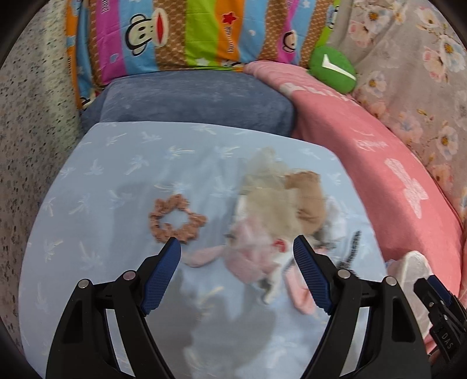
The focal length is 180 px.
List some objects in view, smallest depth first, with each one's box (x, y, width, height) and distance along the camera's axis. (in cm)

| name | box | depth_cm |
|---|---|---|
| pink sock | [285, 264, 31, 51] | 18.6 |
| pink sock | [182, 245, 46, 22] | 18.6 |
| brown sock | [285, 171, 41, 64] | 20.9 |
| brown scrunchie | [149, 194, 58, 50] | 21.7 |
| blue blanket | [82, 70, 213, 66] | 56.2 |
| green round pillow | [308, 46, 48, 48] | 81.5 |

